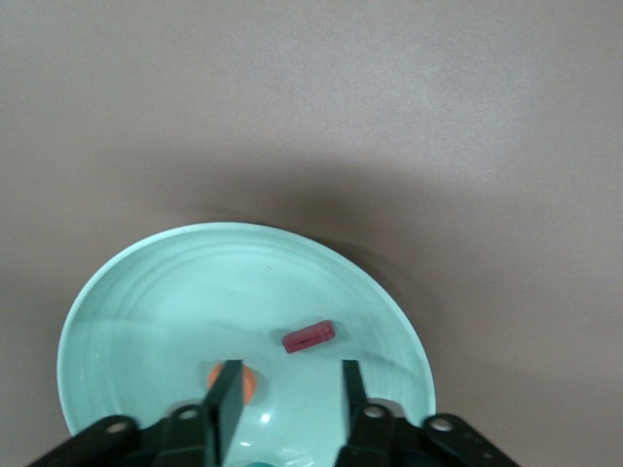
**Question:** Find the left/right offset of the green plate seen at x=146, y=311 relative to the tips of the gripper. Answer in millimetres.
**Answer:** left: 81 mm

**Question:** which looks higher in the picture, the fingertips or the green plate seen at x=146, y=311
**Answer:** the green plate seen at x=146, y=311

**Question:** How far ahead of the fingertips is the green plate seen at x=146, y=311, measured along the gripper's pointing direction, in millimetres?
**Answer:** roughly 42 mm

